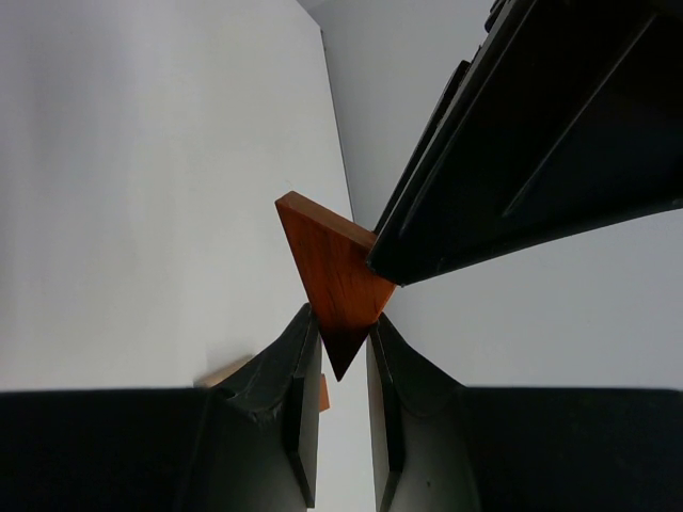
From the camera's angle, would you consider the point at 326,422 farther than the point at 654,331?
No

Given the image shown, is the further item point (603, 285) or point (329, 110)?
point (329, 110)

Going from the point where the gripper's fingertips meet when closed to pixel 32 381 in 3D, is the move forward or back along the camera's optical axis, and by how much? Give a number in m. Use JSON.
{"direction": "forward", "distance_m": 0.078}

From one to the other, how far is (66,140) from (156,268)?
104 mm

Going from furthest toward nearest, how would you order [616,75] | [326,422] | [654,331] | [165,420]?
[654,331], [326,422], [616,75], [165,420]

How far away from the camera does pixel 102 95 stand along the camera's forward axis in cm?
30.8

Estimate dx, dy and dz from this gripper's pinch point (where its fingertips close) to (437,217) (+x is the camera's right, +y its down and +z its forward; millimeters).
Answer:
(25, -33, -41)

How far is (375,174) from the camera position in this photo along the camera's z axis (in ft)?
2.49

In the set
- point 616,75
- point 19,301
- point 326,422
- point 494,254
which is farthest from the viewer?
point 326,422

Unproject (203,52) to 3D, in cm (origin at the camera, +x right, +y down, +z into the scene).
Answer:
(-15.0, -21.4, 42.7)

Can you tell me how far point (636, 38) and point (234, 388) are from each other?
0.348ft

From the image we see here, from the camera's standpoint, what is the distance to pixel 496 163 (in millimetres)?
101

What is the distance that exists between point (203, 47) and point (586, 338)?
2.019 ft

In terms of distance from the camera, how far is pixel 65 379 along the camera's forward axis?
24.2cm

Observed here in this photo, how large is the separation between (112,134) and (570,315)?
60.6cm

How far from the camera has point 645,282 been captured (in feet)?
1.88

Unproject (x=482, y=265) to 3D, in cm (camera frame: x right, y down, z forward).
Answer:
(21.3, 0.6, 66.9)

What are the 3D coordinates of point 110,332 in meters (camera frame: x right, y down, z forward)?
(-0.157, 0.047, 0.273)

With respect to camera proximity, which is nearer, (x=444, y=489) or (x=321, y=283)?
(x=444, y=489)

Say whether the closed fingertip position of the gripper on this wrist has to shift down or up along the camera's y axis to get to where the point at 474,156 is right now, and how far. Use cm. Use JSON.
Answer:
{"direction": "up", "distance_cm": 4.7}

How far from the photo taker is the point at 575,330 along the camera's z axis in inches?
23.77

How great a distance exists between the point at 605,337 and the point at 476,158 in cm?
60.2

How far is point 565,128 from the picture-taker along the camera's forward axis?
0.313ft

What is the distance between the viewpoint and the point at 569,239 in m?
0.62

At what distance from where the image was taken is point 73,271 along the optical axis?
260 mm

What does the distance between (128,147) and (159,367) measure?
0.17 m

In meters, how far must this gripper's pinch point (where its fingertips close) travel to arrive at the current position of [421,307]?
0.57
